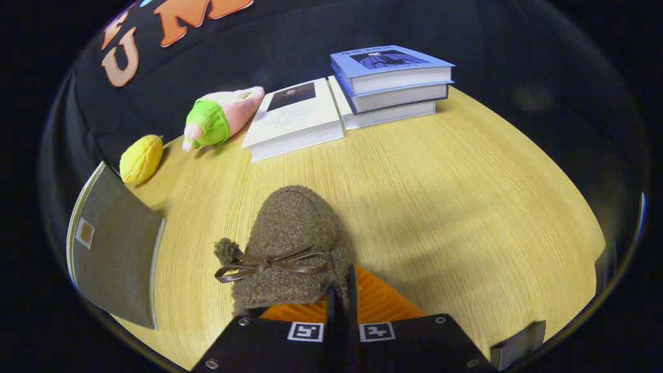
1. what is distance of the wooden table at (452, 199) to the camera
About 0.201 m
2. what is distance of pixel (225, 117) to the camera
About 0.369 m
3. what is distance of the white book at (293, 119) to the camera
About 0.327 m
